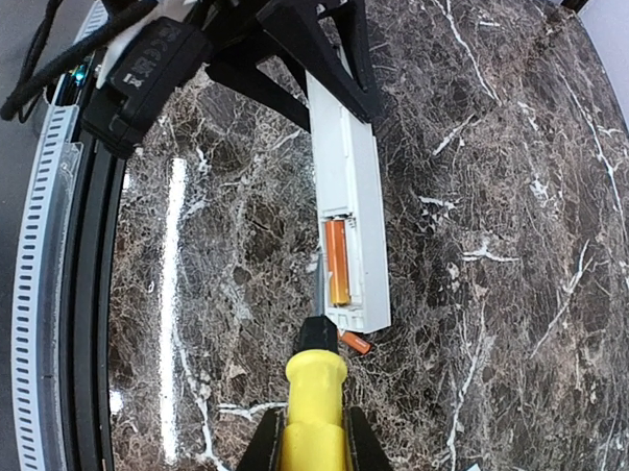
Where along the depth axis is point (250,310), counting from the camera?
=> Approx. 30.7cm.
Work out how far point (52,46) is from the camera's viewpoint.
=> Approx. 35.6cm.
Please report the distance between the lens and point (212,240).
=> Approx. 31.8cm.
